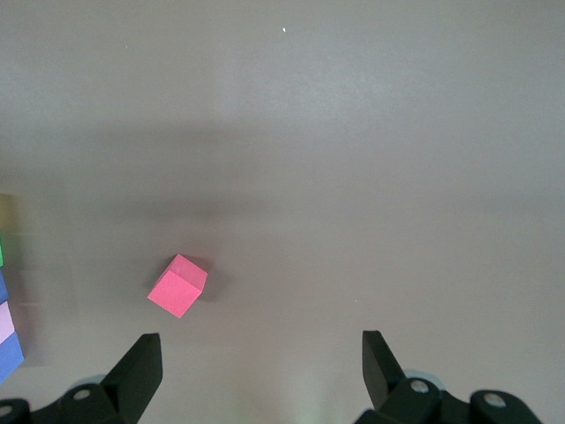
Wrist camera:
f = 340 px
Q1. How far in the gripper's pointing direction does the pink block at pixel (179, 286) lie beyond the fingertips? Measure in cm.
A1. 34.3

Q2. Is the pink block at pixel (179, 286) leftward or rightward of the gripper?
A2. left

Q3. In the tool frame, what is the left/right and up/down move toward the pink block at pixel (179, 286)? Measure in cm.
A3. 14.4 to the left / 9.1 down

